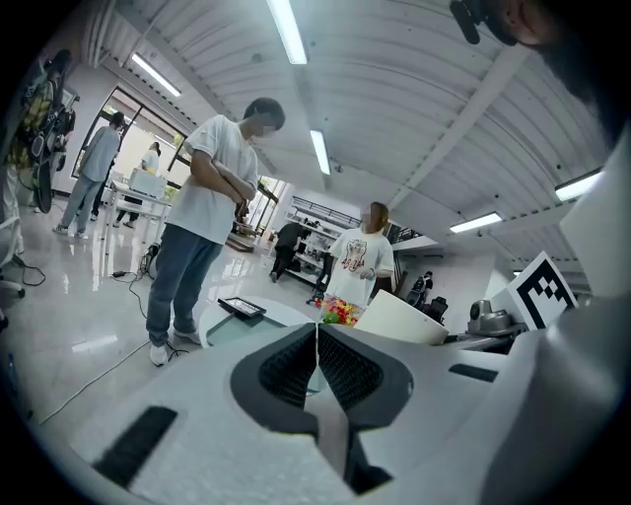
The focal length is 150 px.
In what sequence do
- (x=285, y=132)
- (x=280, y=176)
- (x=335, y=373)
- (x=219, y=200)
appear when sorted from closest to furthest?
(x=335, y=373)
(x=219, y=200)
(x=285, y=132)
(x=280, y=176)

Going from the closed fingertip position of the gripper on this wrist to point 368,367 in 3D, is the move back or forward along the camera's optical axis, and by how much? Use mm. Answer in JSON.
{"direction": "back", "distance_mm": 51}

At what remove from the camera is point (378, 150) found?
2.04 m

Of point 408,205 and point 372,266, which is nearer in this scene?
point 372,266

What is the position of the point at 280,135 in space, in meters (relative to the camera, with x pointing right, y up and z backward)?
(-0.718, 2.364, -2.543)

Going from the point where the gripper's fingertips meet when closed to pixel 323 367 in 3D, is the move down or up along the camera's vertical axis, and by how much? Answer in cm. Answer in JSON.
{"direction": "down", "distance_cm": 3.3}

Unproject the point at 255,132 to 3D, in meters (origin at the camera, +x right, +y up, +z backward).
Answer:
(-0.318, 0.632, -0.635)

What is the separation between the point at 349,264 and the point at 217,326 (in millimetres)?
1021

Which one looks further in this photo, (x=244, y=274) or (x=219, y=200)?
(x=244, y=274)

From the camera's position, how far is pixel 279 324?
0.51m

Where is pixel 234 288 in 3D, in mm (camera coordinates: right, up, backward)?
(-1136, -516, -1894)

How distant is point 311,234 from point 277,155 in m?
2.20

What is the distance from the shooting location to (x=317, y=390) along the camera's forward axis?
0.930 feet

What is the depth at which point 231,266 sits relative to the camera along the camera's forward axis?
2.52m

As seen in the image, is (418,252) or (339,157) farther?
(418,252)

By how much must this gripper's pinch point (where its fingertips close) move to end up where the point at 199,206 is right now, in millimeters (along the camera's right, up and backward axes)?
(-504, 246, -419)

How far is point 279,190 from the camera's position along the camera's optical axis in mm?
4914

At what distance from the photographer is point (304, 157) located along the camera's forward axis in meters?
3.01

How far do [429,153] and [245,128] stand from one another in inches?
91.62

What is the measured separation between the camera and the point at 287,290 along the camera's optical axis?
2651mm

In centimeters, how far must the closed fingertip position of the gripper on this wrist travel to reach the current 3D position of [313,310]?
238.2

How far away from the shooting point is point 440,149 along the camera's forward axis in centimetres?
130.9

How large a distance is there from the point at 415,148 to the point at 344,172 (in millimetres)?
1672

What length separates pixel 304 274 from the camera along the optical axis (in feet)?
11.98

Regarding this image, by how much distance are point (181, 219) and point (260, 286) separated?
2.00m

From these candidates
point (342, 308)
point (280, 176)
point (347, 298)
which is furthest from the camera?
point (280, 176)

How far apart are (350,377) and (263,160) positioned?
461.5 centimetres
